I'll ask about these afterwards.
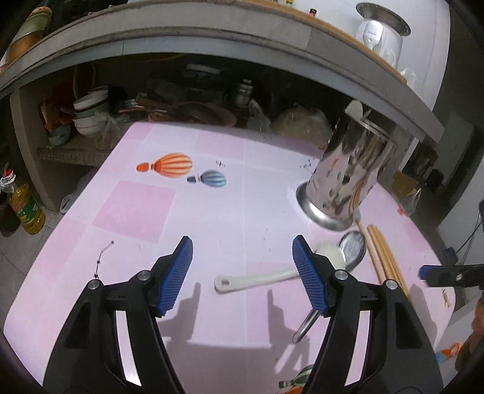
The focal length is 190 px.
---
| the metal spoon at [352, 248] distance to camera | 22 centimetres |
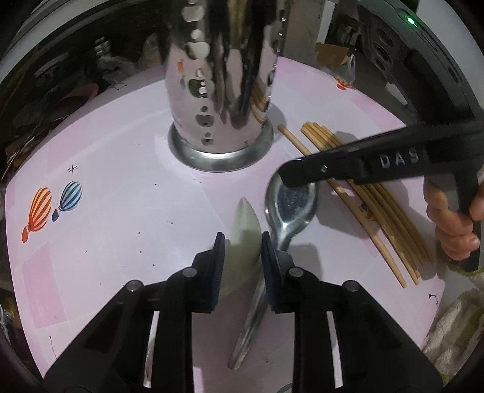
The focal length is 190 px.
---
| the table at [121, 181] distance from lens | 17 centimetres |
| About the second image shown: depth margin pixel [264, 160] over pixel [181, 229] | 4 centimetres |
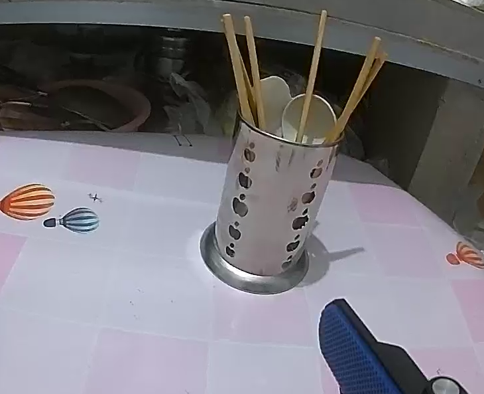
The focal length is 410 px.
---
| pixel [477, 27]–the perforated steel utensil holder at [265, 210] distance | 40 centimetres |
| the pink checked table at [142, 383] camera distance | 30 centimetres |
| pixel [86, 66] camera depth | 83 centimetres |
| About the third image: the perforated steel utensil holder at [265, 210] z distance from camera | 36 centimetres |
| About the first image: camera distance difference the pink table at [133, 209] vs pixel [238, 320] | 7 centimetres |
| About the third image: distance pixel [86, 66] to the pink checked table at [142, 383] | 74 centimetres |
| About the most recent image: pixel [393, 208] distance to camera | 58 centimetres |
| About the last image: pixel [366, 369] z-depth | 9 centimetres |
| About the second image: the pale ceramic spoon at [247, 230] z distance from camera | 14 centimetres |
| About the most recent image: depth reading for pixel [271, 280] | 41 centimetres |
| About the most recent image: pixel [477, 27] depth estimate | 46 centimetres |
